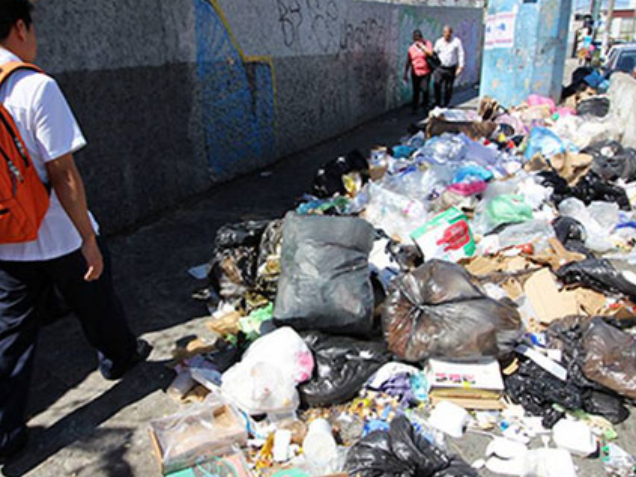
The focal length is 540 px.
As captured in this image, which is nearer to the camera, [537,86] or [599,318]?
[599,318]

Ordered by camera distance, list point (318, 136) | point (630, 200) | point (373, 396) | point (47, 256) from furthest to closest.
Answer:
point (318, 136)
point (630, 200)
point (373, 396)
point (47, 256)

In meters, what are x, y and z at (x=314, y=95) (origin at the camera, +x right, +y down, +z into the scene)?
(-0.06, -2.24, 8.60)

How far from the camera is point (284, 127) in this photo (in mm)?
7758

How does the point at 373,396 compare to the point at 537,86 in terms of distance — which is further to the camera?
the point at 537,86

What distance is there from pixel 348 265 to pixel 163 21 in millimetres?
3475

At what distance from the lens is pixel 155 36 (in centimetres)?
506

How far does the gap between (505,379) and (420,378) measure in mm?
450

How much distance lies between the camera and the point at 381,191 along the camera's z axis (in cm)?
479

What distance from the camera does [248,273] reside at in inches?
142

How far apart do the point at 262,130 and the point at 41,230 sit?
516 centimetres

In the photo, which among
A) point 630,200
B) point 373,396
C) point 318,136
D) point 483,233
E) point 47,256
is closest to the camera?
point 47,256

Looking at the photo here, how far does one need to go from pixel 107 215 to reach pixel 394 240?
249cm

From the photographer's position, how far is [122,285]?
13.0 feet

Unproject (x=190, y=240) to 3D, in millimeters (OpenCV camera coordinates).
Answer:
(-1153, 17, 4798)

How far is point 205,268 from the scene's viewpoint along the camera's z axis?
4.18 metres

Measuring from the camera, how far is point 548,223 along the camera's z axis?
4.41 metres

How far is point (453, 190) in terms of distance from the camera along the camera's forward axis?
4.99 metres

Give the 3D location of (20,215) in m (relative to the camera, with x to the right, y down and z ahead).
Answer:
(-1.13, -0.08, 2.02)

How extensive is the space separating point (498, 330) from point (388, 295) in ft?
2.02

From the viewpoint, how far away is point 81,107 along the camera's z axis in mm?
4250

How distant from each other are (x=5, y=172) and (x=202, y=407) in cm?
134

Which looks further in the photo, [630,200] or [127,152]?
[630,200]
